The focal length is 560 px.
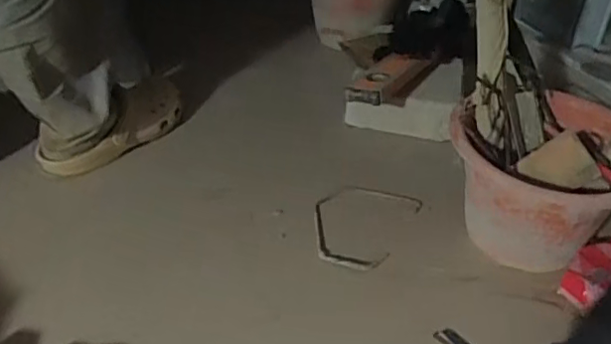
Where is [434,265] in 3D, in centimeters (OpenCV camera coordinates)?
(16.7, 12.1, 70.9)

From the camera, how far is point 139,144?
839 millimetres

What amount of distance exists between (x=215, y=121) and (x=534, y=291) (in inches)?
20.30

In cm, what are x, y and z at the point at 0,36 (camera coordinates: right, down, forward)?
(-34.4, -15.4, 66.0)

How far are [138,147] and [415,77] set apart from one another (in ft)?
1.558

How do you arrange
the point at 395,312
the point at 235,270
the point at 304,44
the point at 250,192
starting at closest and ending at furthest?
1. the point at 395,312
2. the point at 235,270
3. the point at 250,192
4. the point at 304,44

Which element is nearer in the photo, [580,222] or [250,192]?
[580,222]

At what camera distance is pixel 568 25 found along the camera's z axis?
1164mm

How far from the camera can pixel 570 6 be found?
114.4 centimetres

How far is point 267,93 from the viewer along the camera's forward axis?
39.07 inches

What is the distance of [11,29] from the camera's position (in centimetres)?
65.3

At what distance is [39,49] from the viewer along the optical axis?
0.672m

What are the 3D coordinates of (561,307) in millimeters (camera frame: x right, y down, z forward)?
(307, 163, 647)

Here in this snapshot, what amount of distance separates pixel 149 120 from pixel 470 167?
0.488 m

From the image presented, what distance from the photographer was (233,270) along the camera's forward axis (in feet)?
2.620

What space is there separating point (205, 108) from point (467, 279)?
444mm

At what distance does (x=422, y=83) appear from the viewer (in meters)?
0.992

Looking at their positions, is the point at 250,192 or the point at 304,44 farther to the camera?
the point at 304,44

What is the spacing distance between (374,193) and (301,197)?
131 mm

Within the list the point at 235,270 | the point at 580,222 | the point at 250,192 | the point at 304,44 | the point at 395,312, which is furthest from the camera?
the point at 304,44

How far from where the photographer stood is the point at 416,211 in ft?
2.595

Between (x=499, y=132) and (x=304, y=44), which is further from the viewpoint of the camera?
(x=304, y=44)

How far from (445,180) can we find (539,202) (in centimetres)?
30.4
